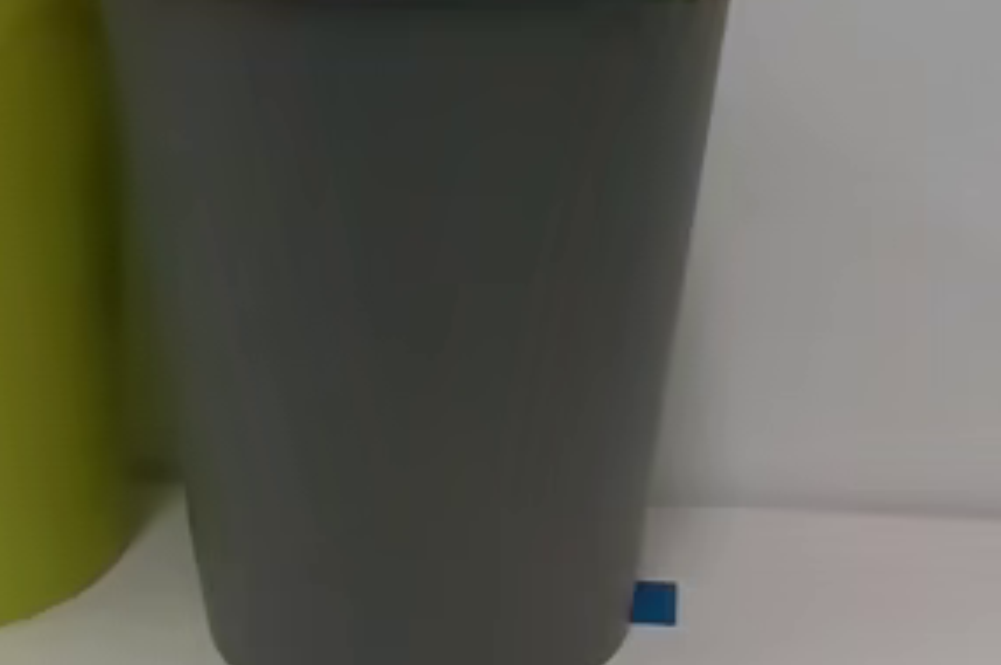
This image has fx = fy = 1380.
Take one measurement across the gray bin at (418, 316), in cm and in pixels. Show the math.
Physical span ≈ 16.1 cm
Edges: (166, 339), (670, 339)
Span in pixels = 670 - 166 = 504 px
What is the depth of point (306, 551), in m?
0.432
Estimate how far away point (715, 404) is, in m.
0.626
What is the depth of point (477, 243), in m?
0.384
